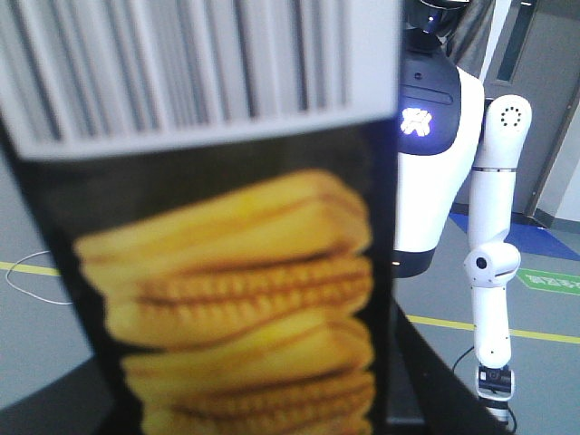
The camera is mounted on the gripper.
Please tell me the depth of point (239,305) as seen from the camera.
The depth of point (239,305) is 60 millimetres.
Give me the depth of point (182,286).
Point (182,286) is at a depth of 59 millimetres.
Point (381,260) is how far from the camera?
From where the picture was taken, point (381,260) is about 64 millimetres away.
